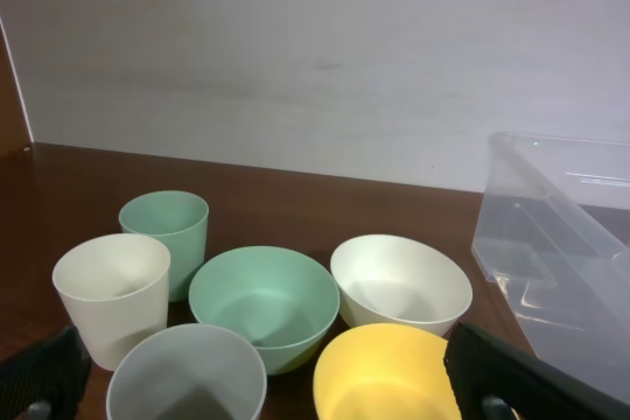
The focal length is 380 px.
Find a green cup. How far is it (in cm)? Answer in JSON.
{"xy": [165, 215], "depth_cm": 37.0}
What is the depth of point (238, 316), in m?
0.340
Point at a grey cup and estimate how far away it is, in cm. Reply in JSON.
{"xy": [190, 375], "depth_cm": 22.7}
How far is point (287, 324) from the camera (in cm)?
33.5
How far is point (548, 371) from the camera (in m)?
0.067
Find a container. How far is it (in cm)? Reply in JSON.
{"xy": [558, 244], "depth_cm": 28.2}
